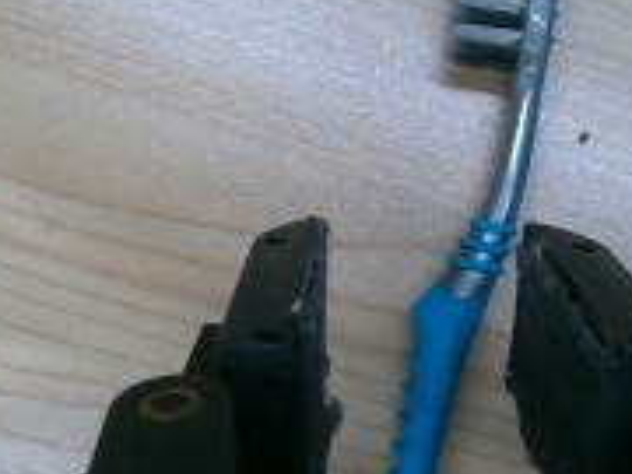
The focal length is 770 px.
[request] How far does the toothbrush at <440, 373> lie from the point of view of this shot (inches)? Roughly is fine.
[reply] Roughly 5 in.
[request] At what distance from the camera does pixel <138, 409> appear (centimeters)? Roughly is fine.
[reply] Roughly 7 cm.
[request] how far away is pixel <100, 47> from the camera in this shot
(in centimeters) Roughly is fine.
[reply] Roughly 14 cm.
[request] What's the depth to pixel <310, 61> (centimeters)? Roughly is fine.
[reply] Roughly 14 cm.
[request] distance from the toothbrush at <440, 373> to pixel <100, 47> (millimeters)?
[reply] Roughly 85 mm.
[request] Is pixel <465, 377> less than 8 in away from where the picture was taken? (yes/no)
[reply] Yes.
